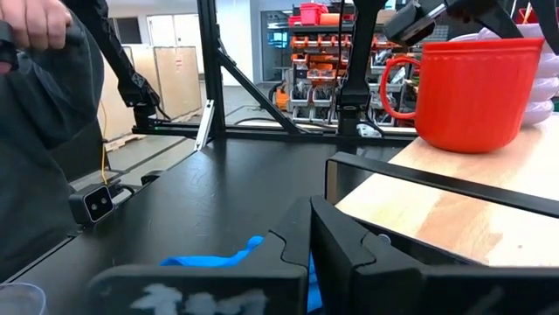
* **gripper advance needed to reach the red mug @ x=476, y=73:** 12.9 centimeters
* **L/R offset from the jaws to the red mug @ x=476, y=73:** right by 14.1 centimeters
